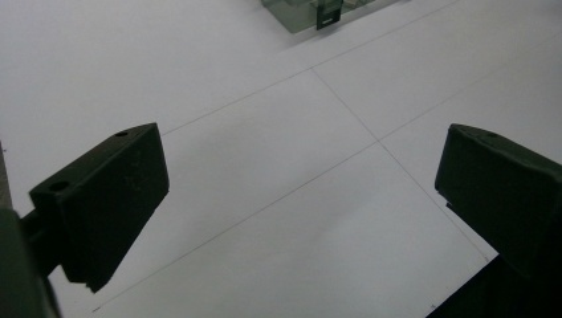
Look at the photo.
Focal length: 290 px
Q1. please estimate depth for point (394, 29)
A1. About 29 cm

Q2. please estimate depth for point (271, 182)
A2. About 21 cm

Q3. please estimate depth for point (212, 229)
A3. About 19 cm

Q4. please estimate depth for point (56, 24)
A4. About 28 cm

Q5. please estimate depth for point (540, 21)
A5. About 30 cm

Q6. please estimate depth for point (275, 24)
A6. About 29 cm

